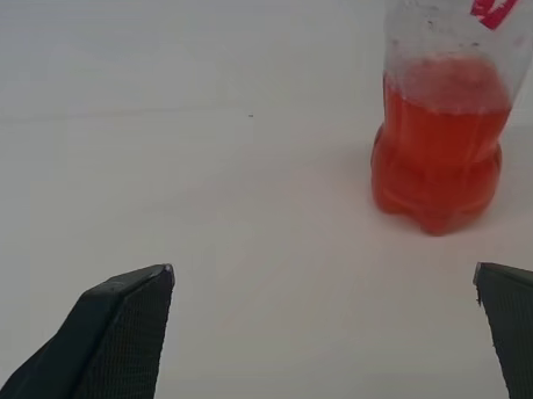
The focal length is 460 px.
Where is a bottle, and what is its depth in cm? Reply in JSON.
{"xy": [467, 16], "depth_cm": 16.5}
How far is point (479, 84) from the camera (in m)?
0.178
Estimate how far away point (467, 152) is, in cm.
19.7
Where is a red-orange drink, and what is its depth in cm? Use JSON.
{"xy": [436, 150], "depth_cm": 19.9}
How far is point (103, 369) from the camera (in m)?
0.066
